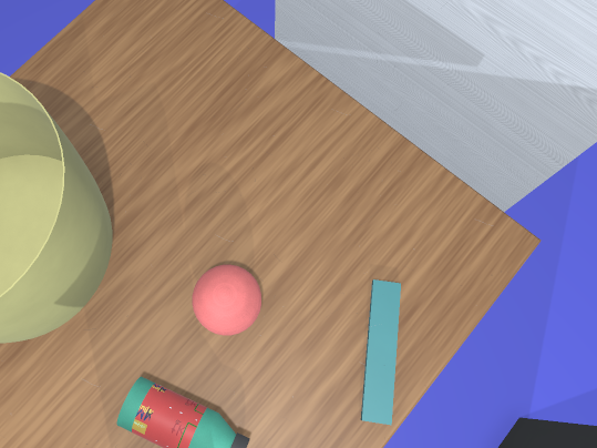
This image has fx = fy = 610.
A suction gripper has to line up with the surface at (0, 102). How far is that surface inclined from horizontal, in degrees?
89 degrees
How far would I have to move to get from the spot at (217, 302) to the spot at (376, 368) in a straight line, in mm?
169 mm
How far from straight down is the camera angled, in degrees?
15 degrees
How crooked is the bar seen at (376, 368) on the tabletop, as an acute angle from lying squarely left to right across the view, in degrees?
83 degrees
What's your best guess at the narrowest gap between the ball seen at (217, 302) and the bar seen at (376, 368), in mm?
109 mm
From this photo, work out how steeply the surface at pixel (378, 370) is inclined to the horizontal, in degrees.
0 degrees
